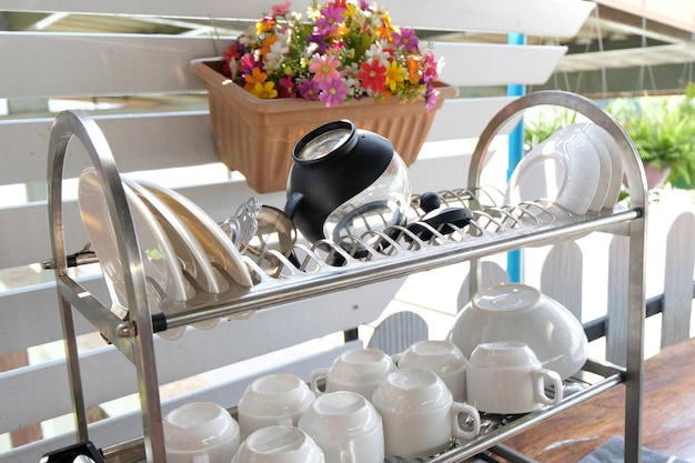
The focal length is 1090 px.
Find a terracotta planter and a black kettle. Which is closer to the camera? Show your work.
Terracotta planter: at (289, 120), depth ~ 163.6 cm
Black kettle: at (345, 183), depth ~ 137.9 cm
Comparison: 137.9 < 163.6
Closer: black kettle
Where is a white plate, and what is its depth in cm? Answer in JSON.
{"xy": [147, 243], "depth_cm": 128.5}
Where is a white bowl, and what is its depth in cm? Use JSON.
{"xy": [523, 325], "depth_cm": 155.6}
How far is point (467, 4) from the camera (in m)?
2.143
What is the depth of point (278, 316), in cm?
194.1
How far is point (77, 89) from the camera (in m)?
1.649
